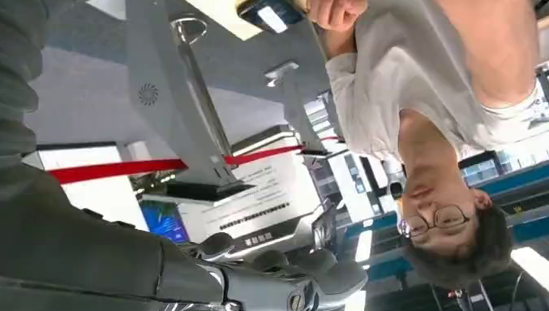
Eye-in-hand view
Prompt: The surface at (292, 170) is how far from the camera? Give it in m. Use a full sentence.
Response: The range from the camera to the surface at (292, 170) is 7.67 meters.

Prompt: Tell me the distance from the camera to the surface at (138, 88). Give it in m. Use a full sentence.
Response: As far as I can tell, the surface at (138, 88) is 1.49 meters from the camera.

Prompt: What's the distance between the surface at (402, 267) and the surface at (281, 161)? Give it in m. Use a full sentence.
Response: The vector from the surface at (402, 267) to the surface at (281, 161) has a length of 3.86 meters.

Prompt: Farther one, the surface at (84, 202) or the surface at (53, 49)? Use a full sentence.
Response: In terms of distance to the camera, between the surface at (84, 202) and the surface at (53, 49) the larger belongs to the surface at (84, 202).

